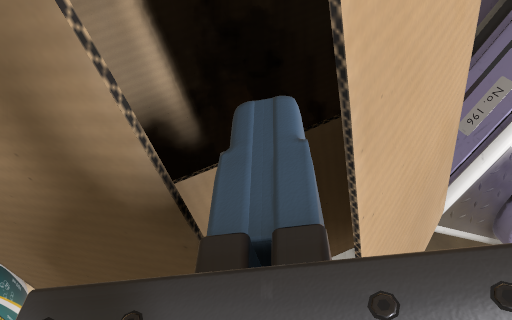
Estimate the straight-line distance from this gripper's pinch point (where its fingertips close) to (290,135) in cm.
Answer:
2.9

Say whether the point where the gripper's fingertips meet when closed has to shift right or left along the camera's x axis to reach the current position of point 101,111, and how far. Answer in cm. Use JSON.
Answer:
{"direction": "left", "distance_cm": 4.6}

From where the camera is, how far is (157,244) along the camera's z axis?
5.66 inches

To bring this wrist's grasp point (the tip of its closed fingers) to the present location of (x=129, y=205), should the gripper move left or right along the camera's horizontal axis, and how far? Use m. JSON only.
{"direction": "left", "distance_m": 0.050}

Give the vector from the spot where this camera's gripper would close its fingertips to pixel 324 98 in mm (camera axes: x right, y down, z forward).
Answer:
(67, -60, 272)

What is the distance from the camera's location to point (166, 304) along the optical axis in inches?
2.66

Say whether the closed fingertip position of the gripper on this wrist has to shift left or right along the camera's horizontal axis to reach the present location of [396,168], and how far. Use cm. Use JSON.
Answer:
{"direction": "right", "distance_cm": 5.9}

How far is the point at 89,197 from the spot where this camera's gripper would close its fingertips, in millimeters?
68

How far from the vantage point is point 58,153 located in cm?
11.6

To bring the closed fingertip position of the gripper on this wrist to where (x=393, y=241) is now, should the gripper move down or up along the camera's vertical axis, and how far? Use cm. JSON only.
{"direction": "down", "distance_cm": 5.4}

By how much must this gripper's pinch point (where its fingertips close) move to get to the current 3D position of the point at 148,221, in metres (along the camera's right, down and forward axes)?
(-0.045, 0.028, 0.001)

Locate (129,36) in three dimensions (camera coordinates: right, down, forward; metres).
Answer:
(-0.101, -0.099, 0.301)

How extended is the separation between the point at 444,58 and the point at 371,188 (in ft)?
0.279

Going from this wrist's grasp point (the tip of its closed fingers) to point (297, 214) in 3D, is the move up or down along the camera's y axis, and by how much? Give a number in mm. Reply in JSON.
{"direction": "down", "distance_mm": 18}

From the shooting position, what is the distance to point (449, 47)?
0.191 meters

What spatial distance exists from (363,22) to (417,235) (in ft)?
0.717

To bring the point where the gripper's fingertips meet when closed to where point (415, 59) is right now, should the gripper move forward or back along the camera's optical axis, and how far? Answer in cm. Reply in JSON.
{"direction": "forward", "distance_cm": 2.2}

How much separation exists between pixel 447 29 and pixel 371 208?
0.307ft

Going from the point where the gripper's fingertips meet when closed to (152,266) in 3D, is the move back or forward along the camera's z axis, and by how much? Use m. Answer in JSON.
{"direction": "forward", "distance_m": 0.031}

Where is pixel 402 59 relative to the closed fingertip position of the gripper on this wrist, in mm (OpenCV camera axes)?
(48, -31, 10)
